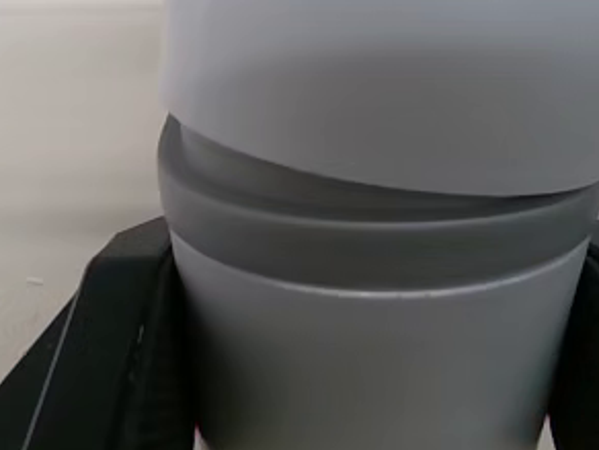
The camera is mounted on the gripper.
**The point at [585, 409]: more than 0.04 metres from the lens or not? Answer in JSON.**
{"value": true}

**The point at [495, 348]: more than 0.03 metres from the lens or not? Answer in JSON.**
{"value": true}

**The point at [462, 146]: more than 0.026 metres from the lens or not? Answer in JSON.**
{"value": true}

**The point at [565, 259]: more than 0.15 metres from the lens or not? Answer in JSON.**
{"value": false}

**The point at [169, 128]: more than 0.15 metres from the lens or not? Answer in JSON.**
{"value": false}

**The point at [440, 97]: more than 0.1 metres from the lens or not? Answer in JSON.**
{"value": false}

